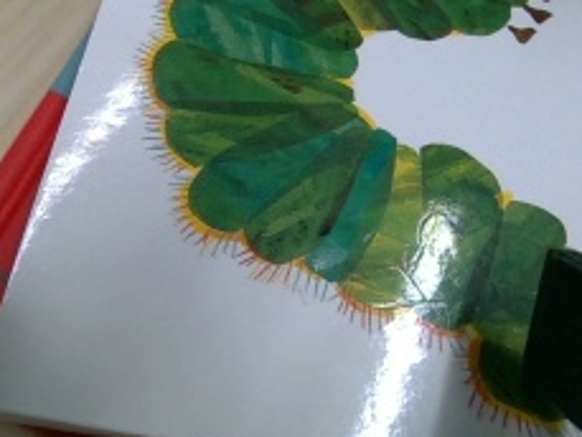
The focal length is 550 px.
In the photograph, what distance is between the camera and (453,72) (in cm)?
12.6

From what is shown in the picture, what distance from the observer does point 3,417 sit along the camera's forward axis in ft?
0.249

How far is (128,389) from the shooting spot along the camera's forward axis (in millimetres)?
80

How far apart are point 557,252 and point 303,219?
3.9cm

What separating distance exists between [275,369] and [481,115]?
0.228 ft

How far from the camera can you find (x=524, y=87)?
0.128 meters

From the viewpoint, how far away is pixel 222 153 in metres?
0.102

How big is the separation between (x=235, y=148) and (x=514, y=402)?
63 mm

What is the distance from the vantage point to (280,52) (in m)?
0.118

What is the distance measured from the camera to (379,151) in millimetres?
109

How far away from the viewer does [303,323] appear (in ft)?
0.296

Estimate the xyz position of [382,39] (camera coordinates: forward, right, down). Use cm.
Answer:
(12.8, 2.0, -4.0)

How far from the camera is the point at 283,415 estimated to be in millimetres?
84

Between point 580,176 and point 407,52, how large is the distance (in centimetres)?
4.3

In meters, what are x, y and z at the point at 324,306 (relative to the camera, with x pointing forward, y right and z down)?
(0.092, 0.005, 0.014)

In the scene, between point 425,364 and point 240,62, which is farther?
point 240,62

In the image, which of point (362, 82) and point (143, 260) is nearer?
point (143, 260)

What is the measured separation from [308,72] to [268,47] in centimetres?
1.1

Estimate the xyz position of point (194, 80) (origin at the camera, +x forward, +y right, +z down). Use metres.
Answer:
(0.109, -0.019, -0.028)

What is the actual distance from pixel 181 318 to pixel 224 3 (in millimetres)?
74

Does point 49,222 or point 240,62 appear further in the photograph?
point 240,62
